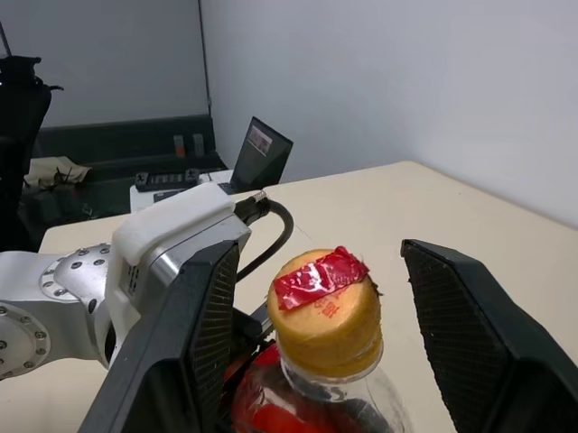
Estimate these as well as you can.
Q: How far does point (x=284, y=355) lie from the point of view of this shot?
A: 9.7cm.
Q: What's the depth of point (x=146, y=191) in this frame?
A: 108.6cm.
Q: What's the distance to point (x=450, y=400) from the camera position?
A: 7.6cm.
Q: Which would the camera see as farther away: point (x=32, y=360) or point (x=167, y=299)?
A: Point (x=32, y=360).
Q: Q: distance between point (x=146, y=191) and point (x=284, y=355)?
A: 108.5cm.
Q: Depth of point (x=203, y=337) from the viewer?
A: 6.6cm.
